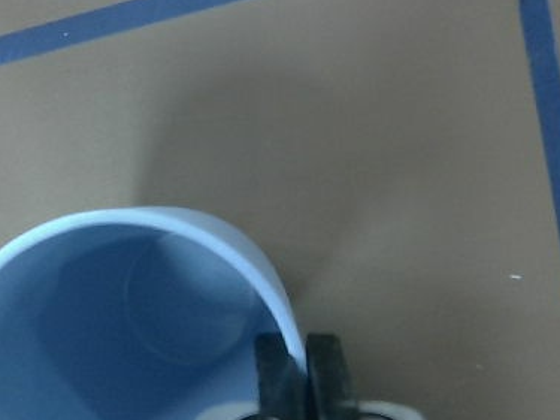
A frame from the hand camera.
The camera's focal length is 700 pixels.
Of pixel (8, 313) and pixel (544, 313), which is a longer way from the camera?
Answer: pixel (544, 313)
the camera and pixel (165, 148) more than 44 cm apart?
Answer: no
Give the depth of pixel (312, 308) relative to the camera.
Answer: 26.3 cm
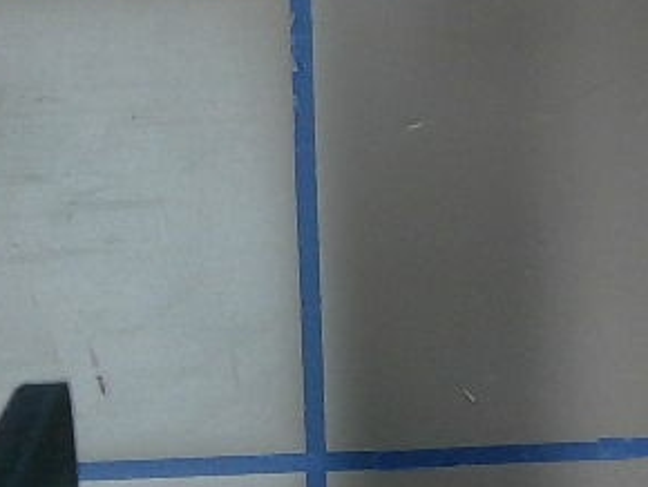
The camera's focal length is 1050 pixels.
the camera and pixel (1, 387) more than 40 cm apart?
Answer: yes
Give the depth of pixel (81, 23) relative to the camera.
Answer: 46.5 cm
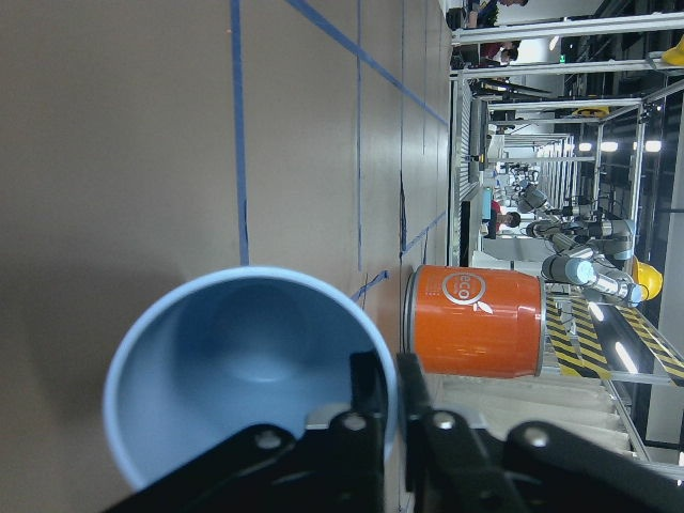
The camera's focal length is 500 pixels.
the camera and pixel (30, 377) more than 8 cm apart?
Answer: yes
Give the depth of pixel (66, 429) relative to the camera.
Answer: 16.8 cm
